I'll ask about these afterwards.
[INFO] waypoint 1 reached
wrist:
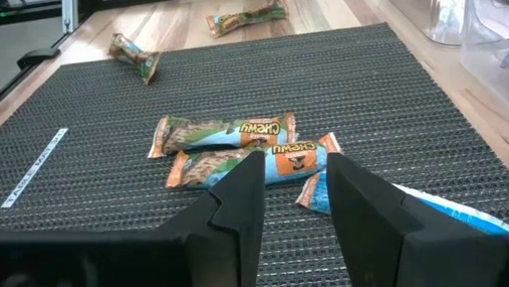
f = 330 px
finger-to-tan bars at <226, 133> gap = 17.7 centimetres.
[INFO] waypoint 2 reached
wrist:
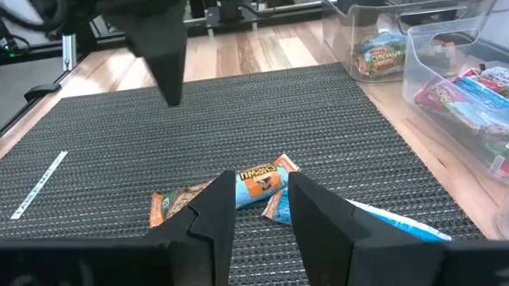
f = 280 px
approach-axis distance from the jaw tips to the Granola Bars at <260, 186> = 11.6 centimetres.
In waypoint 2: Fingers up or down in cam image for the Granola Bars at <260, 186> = Down.
